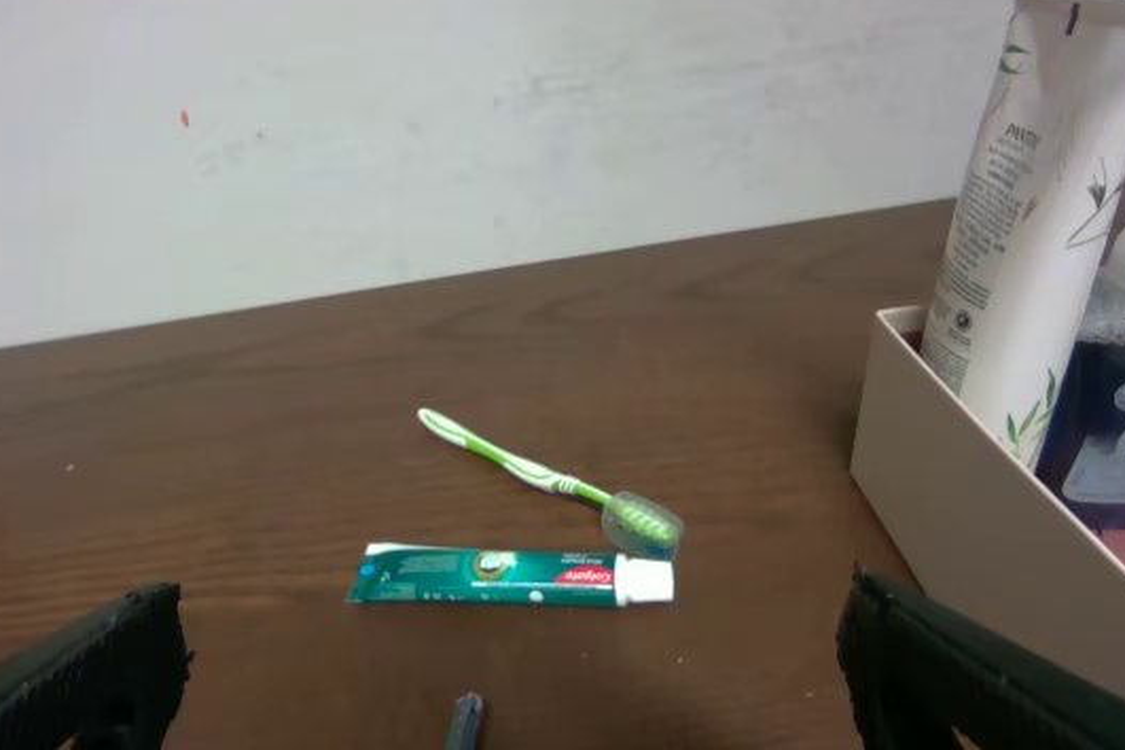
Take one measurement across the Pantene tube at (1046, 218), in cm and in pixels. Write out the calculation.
True span ≈ 4.9 cm
Edges: (960, 193), (1104, 235)
Span in pixels = √((1104 - 960)² + (235 - 193)²) = 150 px
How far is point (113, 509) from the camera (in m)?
0.40
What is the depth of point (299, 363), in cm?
52.2
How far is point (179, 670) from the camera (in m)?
0.09
